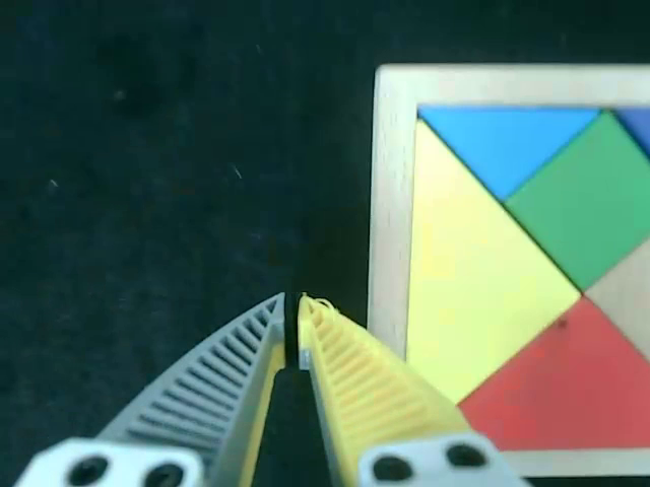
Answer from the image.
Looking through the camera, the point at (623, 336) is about 13.3 cm away.
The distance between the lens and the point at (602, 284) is 13.1 cm.
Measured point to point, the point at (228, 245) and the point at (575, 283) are 9.9 cm apart.
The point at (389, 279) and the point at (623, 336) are 6.9 cm apart.
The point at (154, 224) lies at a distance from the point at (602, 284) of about 12.8 cm.
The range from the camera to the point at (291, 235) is 13.2 cm.
